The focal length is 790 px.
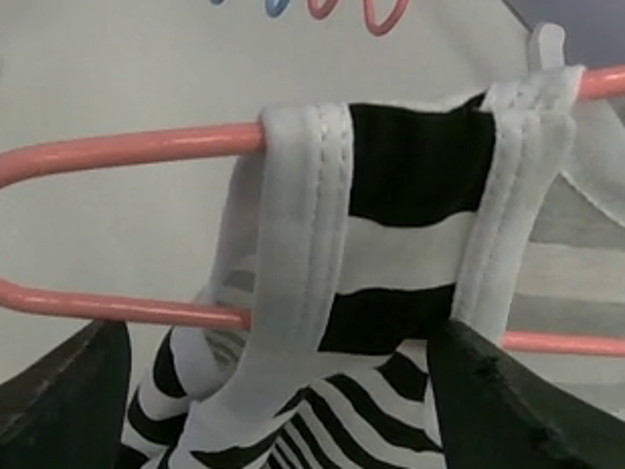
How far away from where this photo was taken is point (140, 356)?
513 mm

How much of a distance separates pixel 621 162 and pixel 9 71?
1.797ft

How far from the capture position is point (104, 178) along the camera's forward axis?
0.576 metres

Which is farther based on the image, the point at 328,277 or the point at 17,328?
the point at 17,328

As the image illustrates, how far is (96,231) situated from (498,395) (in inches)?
18.84

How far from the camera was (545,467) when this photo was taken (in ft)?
0.292

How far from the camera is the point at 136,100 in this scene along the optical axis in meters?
0.623

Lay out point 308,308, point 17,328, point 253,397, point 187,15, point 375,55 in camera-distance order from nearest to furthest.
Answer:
1. point 308,308
2. point 253,397
3. point 17,328
4. point 187,15
5. point 375,55

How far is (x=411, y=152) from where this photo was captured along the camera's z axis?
126 millimetres

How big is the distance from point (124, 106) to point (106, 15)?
0.317ft

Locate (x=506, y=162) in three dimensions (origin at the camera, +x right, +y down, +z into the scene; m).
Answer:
(0.032, -0.012, 0.132)

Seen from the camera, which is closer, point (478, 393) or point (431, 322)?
point (478, 393)

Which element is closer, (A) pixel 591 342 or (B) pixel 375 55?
(A) pixel 591 342

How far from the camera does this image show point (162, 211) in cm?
57.9

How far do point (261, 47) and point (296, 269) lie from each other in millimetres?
592

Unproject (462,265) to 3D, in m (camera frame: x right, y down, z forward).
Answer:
(0.027, 0.006, 0.144)

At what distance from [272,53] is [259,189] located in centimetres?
59.3

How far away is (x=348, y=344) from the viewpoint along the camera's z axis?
0.154 meters

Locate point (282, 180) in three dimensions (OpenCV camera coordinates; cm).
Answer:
(-0.5, -0.8, 12.3)

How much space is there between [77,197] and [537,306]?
45.0cm

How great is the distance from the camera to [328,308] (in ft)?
0.464

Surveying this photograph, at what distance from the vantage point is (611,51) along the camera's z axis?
86.4cm

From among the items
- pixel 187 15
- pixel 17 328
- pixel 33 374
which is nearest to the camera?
pixel 33 374
